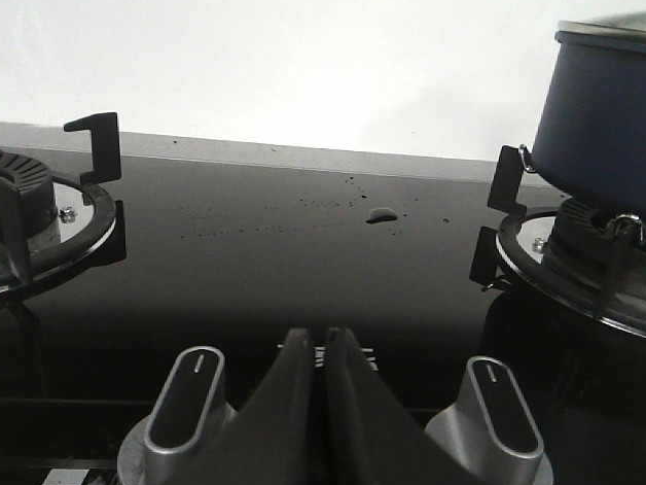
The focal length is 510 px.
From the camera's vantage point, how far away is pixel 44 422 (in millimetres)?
196

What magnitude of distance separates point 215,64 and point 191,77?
0.094 ft

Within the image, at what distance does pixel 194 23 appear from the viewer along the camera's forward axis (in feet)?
1.619

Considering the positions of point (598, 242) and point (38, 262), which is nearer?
point (38, 262)

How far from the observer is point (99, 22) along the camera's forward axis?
488 mm

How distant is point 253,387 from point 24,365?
0.099 meters

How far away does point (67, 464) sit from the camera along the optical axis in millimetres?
181

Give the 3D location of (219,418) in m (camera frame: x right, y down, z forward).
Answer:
(-0.033, 0.057, 0.167)

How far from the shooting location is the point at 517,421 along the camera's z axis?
16.0cm

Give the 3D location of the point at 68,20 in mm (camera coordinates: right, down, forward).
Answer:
(-246, -215, 485)

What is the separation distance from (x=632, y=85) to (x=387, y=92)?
31.7 cm

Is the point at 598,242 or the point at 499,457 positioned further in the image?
the point at 598,242

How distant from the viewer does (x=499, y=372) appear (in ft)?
0.595

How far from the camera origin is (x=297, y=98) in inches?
21.11

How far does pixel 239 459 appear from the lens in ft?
0.220

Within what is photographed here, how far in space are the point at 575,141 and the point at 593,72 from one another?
1.46 inches

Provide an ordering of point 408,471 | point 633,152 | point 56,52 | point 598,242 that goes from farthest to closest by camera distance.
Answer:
point 56,52 → point 598,242 → point 633,152 → point 408,471

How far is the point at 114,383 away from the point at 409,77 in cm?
43.2

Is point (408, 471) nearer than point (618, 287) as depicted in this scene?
Yes

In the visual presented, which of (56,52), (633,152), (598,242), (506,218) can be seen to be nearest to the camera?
(633,152)

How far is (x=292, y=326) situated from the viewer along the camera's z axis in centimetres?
26.4

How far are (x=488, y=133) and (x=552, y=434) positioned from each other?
41.4cm

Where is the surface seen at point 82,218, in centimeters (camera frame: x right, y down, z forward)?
(-15.9, -1.6, 33.8)
